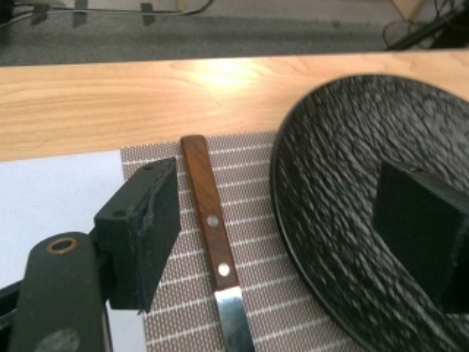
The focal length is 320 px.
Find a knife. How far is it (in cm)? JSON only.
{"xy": [220, 258], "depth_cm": 16.5}
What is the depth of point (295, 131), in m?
0.204
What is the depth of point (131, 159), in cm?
19.6
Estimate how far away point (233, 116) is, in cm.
25.7
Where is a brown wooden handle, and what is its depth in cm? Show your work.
Pixel: (207, 200)
Edges: (196, 215), (220, 209)
Apparent span = √((220 - 196)² + (215 - 209)²) = 25 px
Real span ≈ 1.4 cm
Depth = focal length · real span / apparent span = 320 · 1.4 / 25 = 17.9 cm
